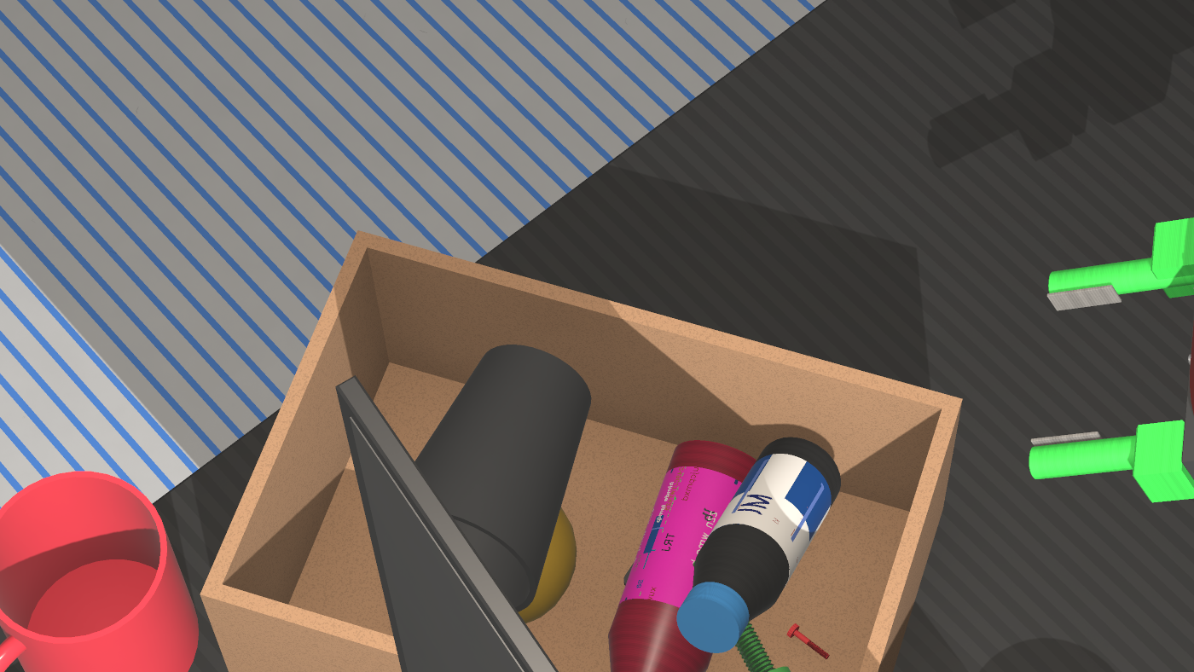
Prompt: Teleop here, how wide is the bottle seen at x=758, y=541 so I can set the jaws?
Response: 0.04 m wide.

